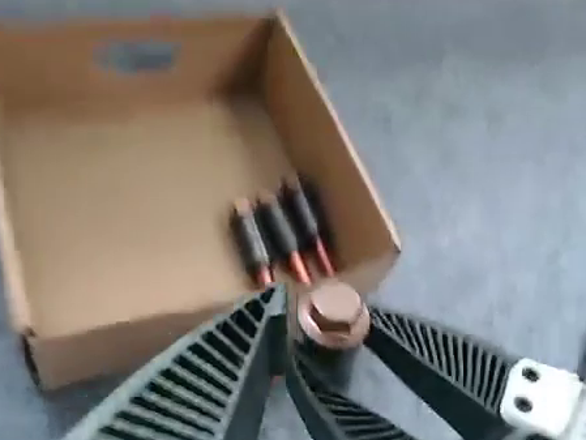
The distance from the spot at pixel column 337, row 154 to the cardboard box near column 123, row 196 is 13 centimeters.
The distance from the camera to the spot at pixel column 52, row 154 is 35 centimeters.
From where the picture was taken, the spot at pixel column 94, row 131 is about 37 centimeters away.
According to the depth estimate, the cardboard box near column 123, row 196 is 35 centimeters from the camera.
